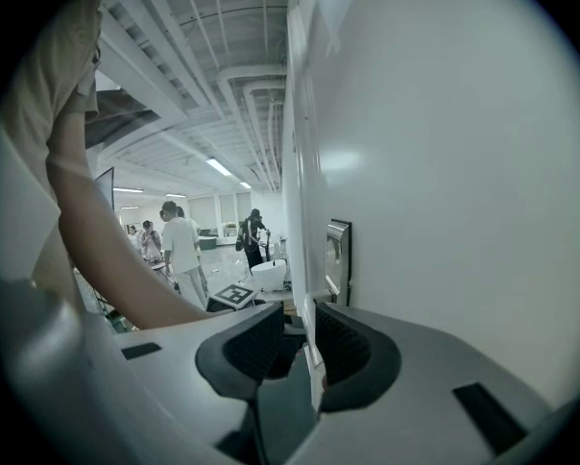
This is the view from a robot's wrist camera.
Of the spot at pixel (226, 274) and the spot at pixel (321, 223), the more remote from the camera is the spot at pixel (226, 274).
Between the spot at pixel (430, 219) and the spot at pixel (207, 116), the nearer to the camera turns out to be the spot at pixel (430, 219).
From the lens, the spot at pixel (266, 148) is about 2.221 metres away.
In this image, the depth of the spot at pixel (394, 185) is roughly 0.096 metres.
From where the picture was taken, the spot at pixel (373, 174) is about 0.121 metres away.
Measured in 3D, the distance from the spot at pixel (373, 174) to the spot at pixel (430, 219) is 0.072 metres.
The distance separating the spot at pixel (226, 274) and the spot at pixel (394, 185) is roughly 3.921 metres.
